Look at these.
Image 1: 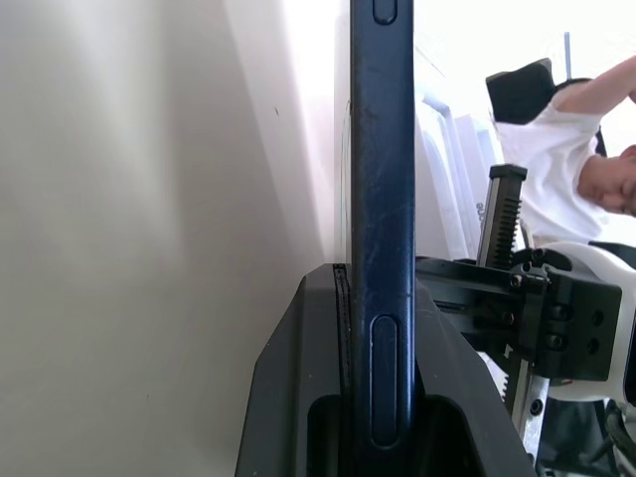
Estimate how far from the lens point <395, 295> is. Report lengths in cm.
5.9
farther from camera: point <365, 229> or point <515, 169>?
point <515, 169>
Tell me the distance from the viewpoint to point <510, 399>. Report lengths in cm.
13.9
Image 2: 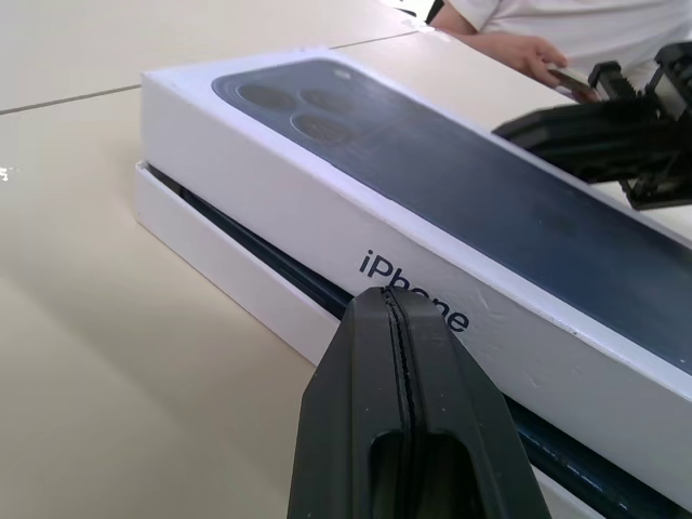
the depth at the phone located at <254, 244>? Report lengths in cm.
11.6
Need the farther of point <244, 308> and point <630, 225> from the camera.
point <630, 225>
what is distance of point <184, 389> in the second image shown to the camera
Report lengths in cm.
10.8
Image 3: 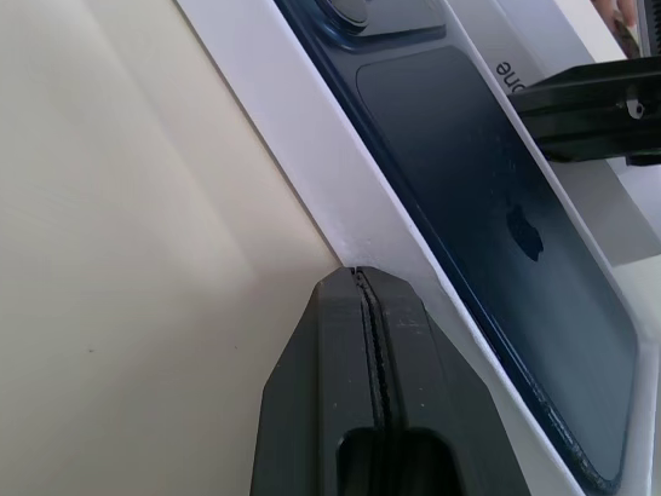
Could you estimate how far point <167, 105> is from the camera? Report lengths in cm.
10.1
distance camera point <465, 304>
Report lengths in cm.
9.1
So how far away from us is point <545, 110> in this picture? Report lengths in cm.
16.3
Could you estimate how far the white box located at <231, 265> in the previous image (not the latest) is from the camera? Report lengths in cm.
12.3
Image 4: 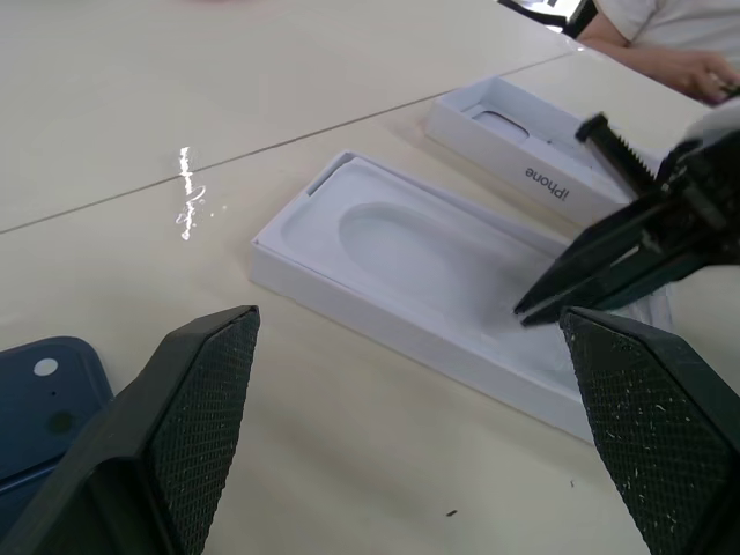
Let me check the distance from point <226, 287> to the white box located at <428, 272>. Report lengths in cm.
9.0
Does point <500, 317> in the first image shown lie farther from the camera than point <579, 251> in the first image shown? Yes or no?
no
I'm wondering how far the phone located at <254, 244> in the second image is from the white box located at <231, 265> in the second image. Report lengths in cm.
1.2
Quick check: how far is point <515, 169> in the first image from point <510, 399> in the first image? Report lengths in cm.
9.0
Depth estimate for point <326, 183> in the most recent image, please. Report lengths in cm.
22.1
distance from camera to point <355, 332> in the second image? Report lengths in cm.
7.3
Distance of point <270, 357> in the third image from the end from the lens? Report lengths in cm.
12.2
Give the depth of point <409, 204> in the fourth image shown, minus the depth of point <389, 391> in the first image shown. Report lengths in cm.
17.2
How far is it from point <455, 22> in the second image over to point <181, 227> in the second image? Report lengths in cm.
87.1
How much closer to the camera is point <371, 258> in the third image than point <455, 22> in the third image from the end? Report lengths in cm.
72.8
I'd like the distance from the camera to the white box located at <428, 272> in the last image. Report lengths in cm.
21.2
